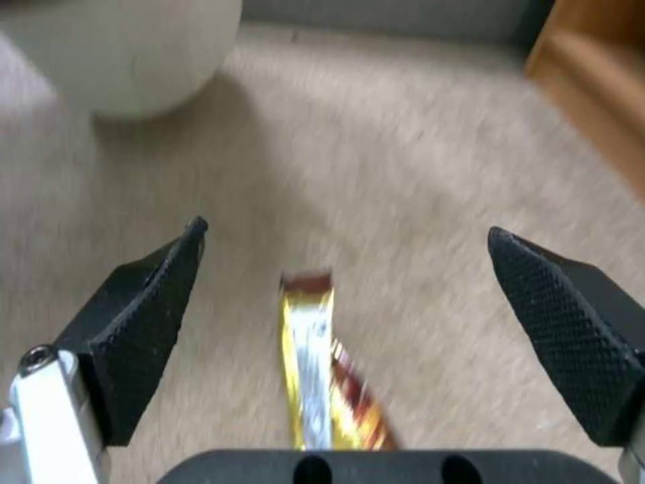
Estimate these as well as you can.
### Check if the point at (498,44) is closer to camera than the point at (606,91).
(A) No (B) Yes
(A)

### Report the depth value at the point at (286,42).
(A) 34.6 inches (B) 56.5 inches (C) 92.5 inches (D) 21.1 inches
(D)

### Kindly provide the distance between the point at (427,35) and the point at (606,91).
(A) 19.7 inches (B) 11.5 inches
(B)

